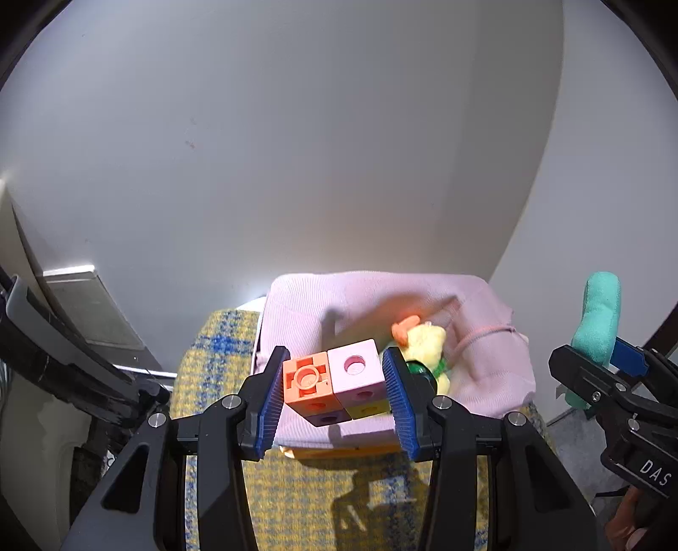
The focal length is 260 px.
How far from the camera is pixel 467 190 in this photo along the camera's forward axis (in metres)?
0.370

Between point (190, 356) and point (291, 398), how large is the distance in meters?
0.364

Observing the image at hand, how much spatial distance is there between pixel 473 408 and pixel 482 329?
0.104 metres

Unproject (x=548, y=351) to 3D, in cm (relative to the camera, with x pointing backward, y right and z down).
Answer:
(-33.4, 37.6, 11.1)

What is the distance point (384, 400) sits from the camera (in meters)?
0.109

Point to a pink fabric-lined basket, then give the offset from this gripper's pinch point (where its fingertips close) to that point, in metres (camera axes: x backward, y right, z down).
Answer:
(487,374), offset (-0.118, 0.173, 0.063)

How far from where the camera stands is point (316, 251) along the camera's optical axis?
1.435 feet

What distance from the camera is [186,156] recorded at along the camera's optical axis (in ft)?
0.966

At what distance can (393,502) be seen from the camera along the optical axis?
0.242 meters

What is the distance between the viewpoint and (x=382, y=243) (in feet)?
1.430

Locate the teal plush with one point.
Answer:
(597, 322)

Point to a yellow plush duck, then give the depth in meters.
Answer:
[425, 345], 0.298 meters

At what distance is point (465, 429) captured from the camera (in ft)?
0.204

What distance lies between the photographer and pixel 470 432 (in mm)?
60

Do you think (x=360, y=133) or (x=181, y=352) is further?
(x=181, y=352)

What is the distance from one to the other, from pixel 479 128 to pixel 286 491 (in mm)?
567

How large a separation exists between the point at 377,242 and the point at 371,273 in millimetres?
128

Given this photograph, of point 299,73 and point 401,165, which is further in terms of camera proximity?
point 401,165

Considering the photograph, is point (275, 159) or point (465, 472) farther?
point (275, 159)

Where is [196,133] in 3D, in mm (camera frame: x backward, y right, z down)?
(-274, -191, -213)
